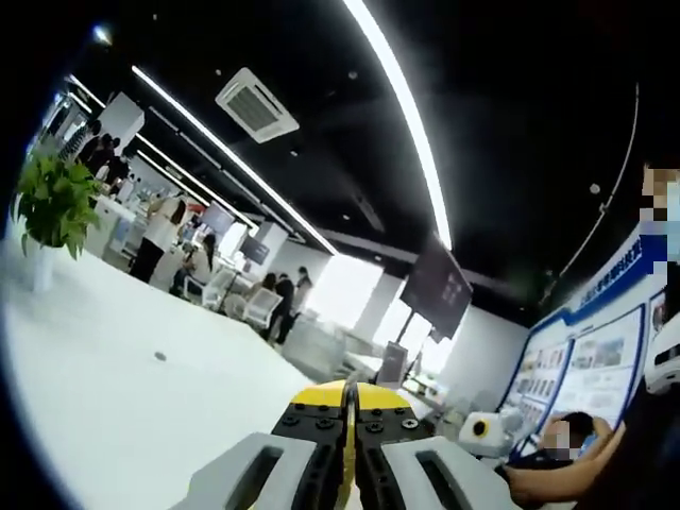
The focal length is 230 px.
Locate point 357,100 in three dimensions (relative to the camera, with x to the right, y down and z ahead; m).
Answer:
(0.048, -1.586, 1.540)

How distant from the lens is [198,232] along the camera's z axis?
2.718 metres

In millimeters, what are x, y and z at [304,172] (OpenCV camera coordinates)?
(-724, -1609, 3101)

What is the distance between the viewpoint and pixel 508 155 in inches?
53.57

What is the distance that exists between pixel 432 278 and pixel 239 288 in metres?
3.226

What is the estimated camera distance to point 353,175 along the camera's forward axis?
2732 millimetres

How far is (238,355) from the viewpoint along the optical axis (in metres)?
0.766

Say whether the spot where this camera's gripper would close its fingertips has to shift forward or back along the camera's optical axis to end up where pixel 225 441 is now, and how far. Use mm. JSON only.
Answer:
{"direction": "forward", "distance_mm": 180}

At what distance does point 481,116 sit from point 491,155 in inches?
16.20

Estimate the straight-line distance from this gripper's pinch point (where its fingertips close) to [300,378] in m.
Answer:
0.901

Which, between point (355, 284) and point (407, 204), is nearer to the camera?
point (407, 204)

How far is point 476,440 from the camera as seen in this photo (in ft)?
0.693

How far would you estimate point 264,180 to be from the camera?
3.691 m

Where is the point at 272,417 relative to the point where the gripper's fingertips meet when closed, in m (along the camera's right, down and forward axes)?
(-0.213, 0.324, 0.375)

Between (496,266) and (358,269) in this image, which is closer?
(496,266)

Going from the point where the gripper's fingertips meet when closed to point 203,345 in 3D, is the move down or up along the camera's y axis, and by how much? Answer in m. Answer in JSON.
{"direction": "down", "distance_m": 0.187}

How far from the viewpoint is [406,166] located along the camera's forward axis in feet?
7.116

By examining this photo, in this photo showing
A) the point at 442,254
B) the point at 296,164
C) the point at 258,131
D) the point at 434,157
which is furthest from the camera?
the point at 296,164

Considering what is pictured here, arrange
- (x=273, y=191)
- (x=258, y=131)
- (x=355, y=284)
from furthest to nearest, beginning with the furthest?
(x=355, y=284) → (x=273, y=191) → (x=258, y=131)

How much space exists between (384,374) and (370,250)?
12.652 feet

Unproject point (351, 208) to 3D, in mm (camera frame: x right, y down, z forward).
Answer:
(-15, -1149, 3592)

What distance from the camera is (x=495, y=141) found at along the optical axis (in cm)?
131.8

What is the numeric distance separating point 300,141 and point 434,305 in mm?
2526

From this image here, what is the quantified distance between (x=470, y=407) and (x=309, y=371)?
140.93 inches

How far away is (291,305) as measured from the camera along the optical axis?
12.174 feet

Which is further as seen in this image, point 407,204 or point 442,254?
point 407,204

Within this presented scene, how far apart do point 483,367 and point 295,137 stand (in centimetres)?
498.9
